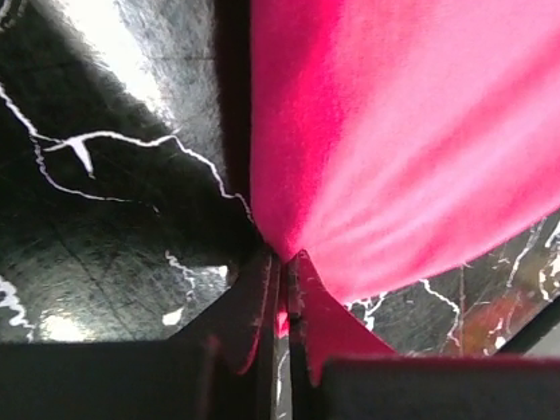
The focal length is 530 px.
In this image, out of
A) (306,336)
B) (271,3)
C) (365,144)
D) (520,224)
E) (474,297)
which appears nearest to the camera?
(306,336)

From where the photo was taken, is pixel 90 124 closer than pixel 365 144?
Yes

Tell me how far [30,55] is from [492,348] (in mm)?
299

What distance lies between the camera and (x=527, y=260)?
27.1 cm

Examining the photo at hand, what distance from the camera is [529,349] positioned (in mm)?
353

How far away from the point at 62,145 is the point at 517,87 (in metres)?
0.125

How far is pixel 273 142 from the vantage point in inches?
4.79

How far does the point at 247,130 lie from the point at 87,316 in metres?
0.059

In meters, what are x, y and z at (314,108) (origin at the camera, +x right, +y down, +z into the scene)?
(0.008, -0.023, 0.117)

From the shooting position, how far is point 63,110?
100mm

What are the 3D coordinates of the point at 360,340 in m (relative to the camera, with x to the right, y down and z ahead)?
(0.013, 0.021, 0.084)

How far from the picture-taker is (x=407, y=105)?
131 mm

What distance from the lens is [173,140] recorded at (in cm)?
11.6

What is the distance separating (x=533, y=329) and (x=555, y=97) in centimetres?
24.4

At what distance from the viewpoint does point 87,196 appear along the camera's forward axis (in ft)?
0.367

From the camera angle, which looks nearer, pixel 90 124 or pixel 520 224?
pixel 90 124

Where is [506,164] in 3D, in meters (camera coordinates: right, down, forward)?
(0.077, -0.015, 0.174)

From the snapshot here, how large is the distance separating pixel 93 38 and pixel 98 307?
0.215 ft

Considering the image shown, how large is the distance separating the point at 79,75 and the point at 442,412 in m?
0.088

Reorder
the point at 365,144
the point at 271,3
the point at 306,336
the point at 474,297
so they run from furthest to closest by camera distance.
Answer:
the point at 474,297, the point at 365,144, the point at 271,3, the point at 306,336

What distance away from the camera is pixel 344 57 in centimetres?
11.2

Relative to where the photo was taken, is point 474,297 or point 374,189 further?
point 474,297

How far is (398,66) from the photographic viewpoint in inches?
4.81
